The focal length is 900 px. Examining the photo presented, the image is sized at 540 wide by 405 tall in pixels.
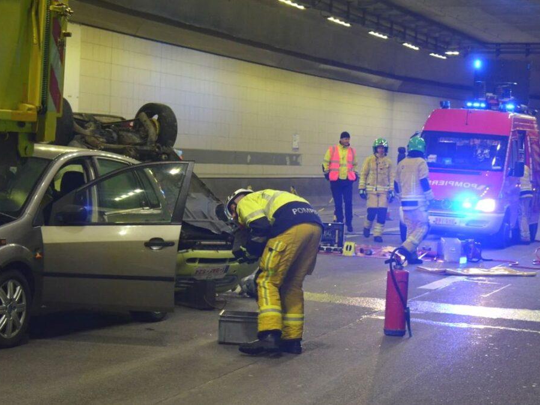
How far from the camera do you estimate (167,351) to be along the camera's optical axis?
7.72 meters

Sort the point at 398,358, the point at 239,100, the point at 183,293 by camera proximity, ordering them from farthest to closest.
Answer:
the point at 239,100 > the point at 183,293 > the point at 398,358

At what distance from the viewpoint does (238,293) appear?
10855 mm

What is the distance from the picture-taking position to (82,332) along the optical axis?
8432 millimetres

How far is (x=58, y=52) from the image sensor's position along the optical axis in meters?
6.31

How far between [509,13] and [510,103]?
8.82 metres

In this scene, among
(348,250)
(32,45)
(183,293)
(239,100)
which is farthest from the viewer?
(239,100)

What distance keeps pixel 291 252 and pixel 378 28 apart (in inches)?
785

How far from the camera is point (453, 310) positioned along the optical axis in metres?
10.1

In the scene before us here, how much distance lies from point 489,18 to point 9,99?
79.9 ft

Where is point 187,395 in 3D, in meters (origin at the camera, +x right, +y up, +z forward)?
(-0.58, -1.36, 6.32)

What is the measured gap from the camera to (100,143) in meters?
11.0

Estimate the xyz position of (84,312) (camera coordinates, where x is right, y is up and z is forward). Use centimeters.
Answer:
(-190, -113, 924)

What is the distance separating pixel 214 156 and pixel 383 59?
31.7 feet

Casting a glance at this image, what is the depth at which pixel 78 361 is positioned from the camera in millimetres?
7258

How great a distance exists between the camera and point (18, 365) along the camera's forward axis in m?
7.03

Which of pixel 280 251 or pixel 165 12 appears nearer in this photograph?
pixel 280 251

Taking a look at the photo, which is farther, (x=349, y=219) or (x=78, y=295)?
(x=349, y=219)

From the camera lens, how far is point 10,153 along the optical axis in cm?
598

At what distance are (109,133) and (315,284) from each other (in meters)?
3.33

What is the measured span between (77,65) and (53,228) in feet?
38.5

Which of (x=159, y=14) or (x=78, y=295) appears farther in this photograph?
(x=159, y=14)

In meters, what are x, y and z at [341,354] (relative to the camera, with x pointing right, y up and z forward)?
(0.62, -1.31, 7.77)
